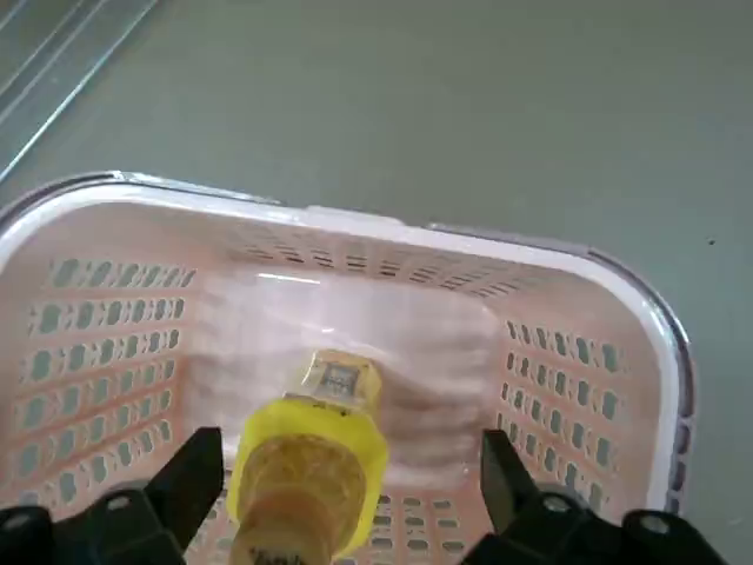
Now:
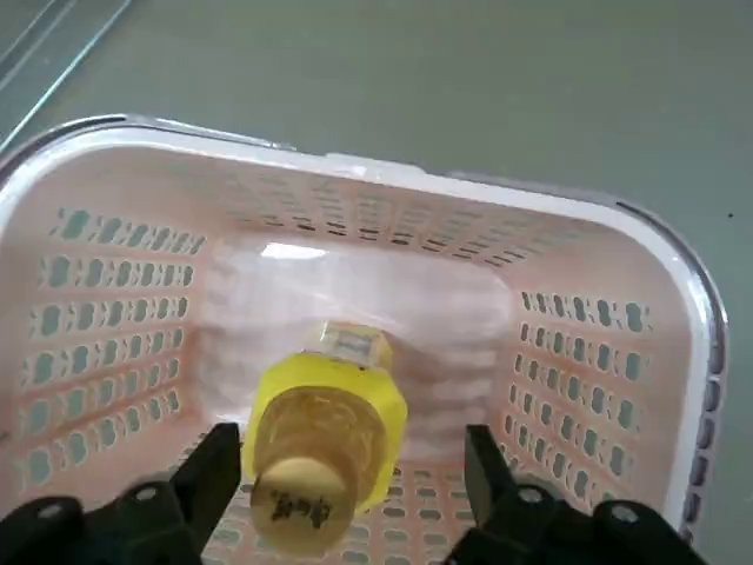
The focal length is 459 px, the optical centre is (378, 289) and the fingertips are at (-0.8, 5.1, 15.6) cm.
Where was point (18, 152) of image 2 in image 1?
[10, 208]
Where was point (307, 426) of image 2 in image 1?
[287, 478]
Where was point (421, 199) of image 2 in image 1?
[400, 247]
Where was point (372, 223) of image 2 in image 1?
[358, 258]
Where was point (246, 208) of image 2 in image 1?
[234, 246]
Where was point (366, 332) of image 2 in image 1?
[354, 363]
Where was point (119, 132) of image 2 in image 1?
[107, 188]
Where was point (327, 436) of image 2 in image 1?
[305, 489]
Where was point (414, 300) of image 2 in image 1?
[403, 329]
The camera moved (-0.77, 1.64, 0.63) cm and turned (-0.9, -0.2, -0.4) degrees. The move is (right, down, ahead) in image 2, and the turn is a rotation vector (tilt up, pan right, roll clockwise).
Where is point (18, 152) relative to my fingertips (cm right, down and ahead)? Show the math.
In image 1: (10, 208)
Lens distortion: small
Corrected for the turn = (10, 208) rotated by (0.9, 0.2, 0.4) degrees = (12, 198)
Disparity in y = 198 − 152 = 46 px
Pixels from centre = 198 − 289 = -91 px
Depth = (focal length × move down − pixels from centre × move ahead) / disparity = (459 × 1.64 − (-91) × 0.63) / 46 = (752.76 − (-57.33)) / 46 = 810.09 / 46 = 17.6 cm
Right of the camera ≈ -14.0 cm
Down from the camera ≈ -5.3 cm
Offset = (right, down, depth) − fingertips = (-14.0, -5.3, 17.6) − (-0.8, 5.1, 15.6) = (-13.2, -10.4, 2.0) cm
Would closing now pinch that exact spot? no
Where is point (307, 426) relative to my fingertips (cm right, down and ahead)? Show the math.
In image 1: (287, 478)
Lens distortion: small
Corrected for the turn = (287, 478) rotated by (0.9, 0.2, 0.4) degrees = (288, 469)
Disparity in y = 469 − 426 = 43 px
Pixels from centre = 469 − 289 = 180 px
Depth = (focal length × move down − pixels from centre × move ahead) / disparity = (459 × 1.64 − 180 × 0.63) / 43 = (752.76 − 113.4) / 43 = 639.36 / 43 = 14.9 cm
Right of the camera = (x − centre x) × depth / focal length = (307 − 378) × 14.9 / 459 = -2.3 cm
Down from the camera = (y − centre y) × depth / focal length = (426 − 289) × 14.9 / 459 = 4.4 cm
Offset = (right, down, depth) − fingertips = (-2.3, 4.4, 14.9) − (-0.8, 5.1, 15.6) = (-1.5, -0.7, -0.7) cm
Would closing now pinch that exact spot? yes
